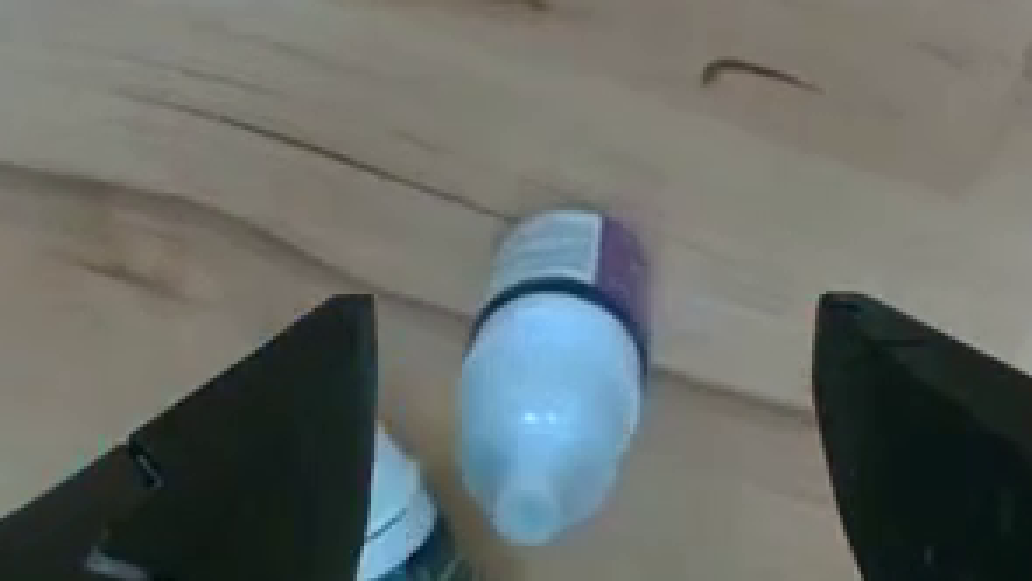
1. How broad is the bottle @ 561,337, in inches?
~0.7 in
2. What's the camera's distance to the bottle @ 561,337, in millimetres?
~106 mm
